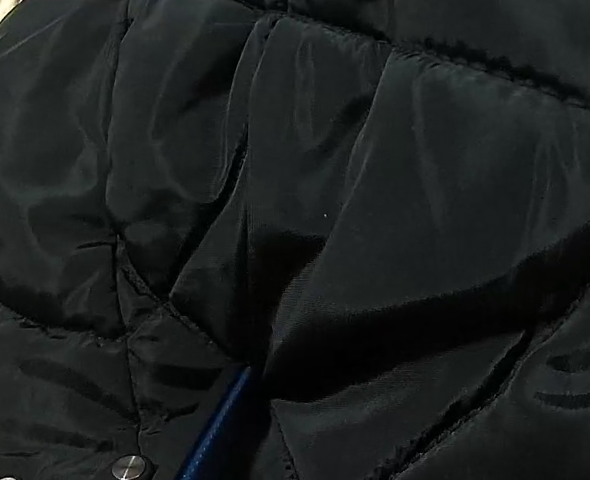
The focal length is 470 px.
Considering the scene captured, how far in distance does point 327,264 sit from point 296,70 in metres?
0.053

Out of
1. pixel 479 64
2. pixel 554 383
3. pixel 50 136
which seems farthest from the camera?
pixel 50 136

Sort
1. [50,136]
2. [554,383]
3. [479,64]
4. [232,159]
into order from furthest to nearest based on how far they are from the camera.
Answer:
[50,136], [232,159], [479,64], [554,383]

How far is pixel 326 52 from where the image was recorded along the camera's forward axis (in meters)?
0.107

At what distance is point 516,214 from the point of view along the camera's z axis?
0.067 meters

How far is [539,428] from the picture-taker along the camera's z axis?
5.4cm

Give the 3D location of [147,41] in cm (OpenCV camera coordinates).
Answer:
(-5.5, -6.8, 15.1)

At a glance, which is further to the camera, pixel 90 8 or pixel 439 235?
pixel 90 8

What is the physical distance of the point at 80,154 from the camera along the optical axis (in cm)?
15.7

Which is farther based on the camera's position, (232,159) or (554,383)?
(232,159)

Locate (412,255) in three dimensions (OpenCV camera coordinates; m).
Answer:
(0.020, 0.003, 0.078)

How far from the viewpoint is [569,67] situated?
6.5 cm

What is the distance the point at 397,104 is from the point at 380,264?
0.031 metres

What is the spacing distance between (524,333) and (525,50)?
0.048 metres

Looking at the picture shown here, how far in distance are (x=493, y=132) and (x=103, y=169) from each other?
0.416 feet

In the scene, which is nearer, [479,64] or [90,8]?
[479,64]

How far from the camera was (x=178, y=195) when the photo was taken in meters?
0.134

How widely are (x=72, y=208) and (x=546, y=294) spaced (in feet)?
0.474

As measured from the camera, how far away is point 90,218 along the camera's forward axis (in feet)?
0.487

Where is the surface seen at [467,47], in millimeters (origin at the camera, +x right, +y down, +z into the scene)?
(30, -36, 78)

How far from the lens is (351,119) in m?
0.101

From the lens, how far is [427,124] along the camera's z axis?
81 mm

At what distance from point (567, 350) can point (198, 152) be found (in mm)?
112
